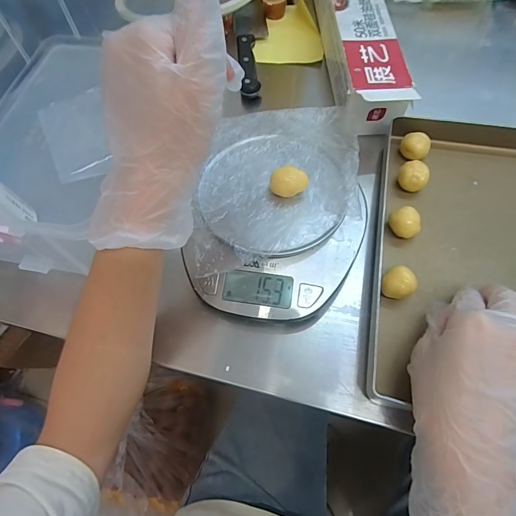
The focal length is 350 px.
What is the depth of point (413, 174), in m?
0.33
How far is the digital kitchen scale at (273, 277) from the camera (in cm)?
31.8
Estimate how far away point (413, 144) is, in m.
0.34
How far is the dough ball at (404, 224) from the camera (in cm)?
32.3
